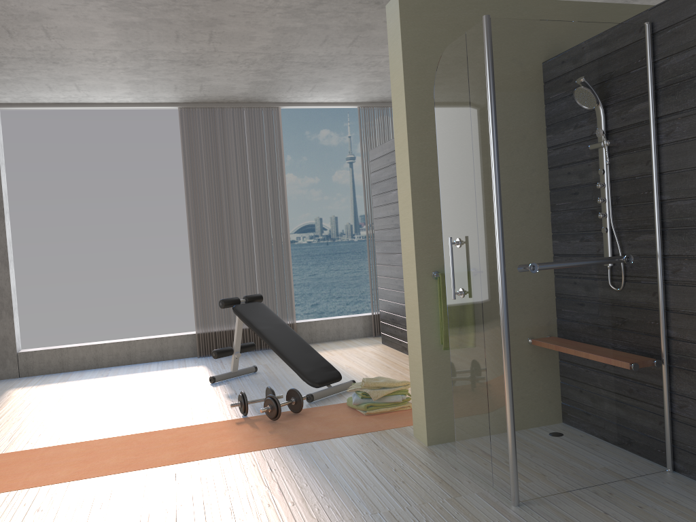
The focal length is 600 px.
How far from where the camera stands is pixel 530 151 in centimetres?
256

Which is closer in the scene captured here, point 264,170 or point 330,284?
point 264,170

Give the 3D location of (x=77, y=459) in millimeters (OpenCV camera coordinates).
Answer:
(-1595, 1169, 3557)

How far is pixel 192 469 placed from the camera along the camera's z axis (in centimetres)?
327

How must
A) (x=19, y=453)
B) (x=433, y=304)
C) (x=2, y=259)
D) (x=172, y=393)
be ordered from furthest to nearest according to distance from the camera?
1. (x=2, y=259)
2. (x=172, y=393)
3. (x=19, y=453)
4. (x=433, y=304)

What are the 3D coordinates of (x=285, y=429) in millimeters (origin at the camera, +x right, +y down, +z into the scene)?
(-398, 1076, 3856)

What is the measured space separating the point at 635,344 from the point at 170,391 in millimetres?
3774

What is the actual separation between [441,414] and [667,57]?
6.92 feet

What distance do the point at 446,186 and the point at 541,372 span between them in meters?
0.98

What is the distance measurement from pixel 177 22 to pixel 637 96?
303cm

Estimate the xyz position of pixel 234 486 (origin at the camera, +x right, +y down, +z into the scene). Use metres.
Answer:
(-0.57, 1.12, 3.00)

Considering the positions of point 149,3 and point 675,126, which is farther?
point 149,3

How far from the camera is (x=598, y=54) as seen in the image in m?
2.65

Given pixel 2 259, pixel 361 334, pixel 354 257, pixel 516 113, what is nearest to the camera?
pixel 516 113

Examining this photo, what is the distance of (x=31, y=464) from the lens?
3.52 meters

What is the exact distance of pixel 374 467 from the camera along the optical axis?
3114mm

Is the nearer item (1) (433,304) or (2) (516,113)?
(2) (516,113)

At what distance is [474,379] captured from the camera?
2.83 m

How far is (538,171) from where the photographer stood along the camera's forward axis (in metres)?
2.58

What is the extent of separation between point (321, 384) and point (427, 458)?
4.94 ft

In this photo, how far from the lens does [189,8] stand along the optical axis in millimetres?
3950

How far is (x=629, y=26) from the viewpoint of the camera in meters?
2.70

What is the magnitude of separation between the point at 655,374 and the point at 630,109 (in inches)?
47.7
